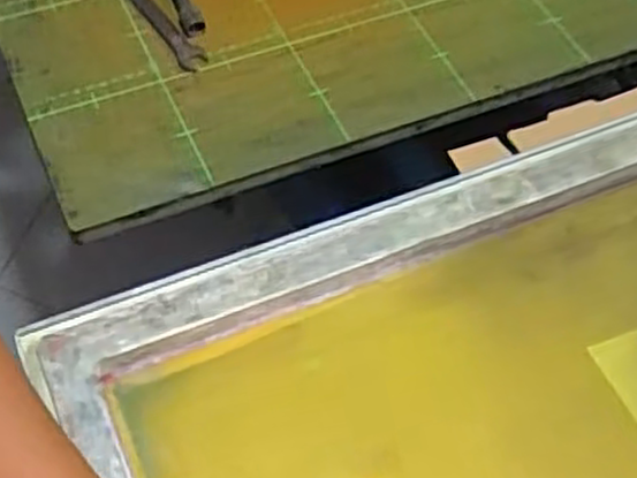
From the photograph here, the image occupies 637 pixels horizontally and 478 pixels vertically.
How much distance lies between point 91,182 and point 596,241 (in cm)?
32.5

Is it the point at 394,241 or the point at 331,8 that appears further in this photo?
the point at 331,8

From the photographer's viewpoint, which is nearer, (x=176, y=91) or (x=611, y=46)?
(x=176, y=91)

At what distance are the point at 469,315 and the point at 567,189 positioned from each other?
107 millimetres

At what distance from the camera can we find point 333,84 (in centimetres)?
62.5

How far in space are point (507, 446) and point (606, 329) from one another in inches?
3.96

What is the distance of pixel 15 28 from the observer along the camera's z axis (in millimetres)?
619

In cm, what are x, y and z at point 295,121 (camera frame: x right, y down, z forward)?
(-1.6, -8.2, 60.4)

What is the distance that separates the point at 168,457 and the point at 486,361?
0.190 m

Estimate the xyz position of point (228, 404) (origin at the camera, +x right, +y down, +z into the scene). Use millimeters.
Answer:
(-51, 93, 494)

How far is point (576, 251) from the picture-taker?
22.39 inches

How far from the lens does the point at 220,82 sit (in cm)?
62.1

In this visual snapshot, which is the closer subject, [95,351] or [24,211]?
[95,351]

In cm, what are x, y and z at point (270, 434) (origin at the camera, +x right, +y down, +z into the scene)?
(-2.8, 10.8, 48.9)

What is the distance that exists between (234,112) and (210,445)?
0.777 feet

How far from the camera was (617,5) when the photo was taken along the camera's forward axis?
2.286ft

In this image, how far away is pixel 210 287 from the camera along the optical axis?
498 millimetres

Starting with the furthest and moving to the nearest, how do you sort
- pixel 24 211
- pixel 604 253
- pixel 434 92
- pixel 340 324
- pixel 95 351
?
pixel 24 211 > pixel 434 92 > pixel 604 253 > pixel 340 324 > pixel 95 351

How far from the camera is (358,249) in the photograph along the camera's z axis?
1.716 ft

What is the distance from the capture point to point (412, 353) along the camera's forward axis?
1.696ft

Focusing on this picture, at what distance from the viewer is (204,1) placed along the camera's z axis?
64.5 cm

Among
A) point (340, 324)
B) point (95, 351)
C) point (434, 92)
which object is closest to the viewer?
point (95, 351)

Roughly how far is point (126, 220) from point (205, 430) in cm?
14.9
